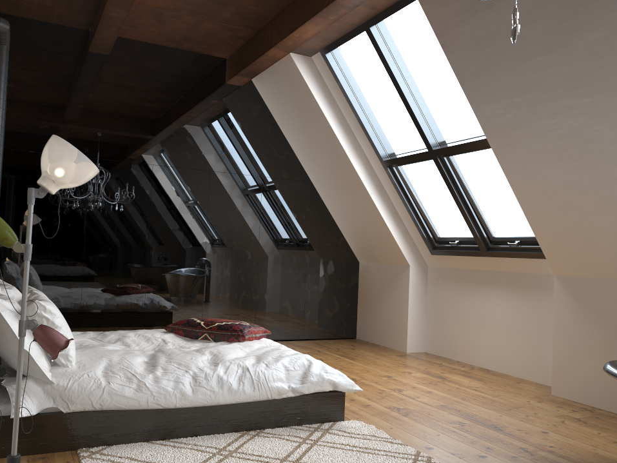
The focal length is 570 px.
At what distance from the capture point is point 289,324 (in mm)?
7123

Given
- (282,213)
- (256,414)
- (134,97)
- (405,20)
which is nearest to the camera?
(256,414)

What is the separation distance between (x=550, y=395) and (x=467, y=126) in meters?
2.38

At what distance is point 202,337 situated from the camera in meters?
4.42

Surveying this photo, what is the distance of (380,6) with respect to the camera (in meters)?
4.77

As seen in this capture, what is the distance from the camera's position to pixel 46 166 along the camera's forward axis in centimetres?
257

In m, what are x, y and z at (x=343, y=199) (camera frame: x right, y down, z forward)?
(0.43, -0.39, 6.91)

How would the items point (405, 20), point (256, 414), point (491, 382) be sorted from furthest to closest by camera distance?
point (491, 382) > point (405, 20) > point (256, 414)

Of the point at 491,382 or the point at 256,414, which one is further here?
the point at 491,382

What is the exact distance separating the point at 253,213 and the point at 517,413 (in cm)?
384

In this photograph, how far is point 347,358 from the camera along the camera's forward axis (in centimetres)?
607

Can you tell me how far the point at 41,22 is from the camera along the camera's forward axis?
232 inches

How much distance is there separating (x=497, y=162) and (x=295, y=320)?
130 inches

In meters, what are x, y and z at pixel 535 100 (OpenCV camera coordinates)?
(1.57, -0.91, 3.96)

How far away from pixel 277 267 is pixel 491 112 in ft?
11.5

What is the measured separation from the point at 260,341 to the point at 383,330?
3.04 meters

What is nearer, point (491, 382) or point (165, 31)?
point (491, 382)

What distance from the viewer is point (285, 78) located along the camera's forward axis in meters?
6.33

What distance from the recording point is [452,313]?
6322 millimetres

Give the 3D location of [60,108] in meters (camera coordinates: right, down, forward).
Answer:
(-2.59, -1.29, 5.95)

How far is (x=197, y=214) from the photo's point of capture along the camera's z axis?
6608mm

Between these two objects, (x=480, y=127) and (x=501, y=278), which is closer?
(x=480, y=127)

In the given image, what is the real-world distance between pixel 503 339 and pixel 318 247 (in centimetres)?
260
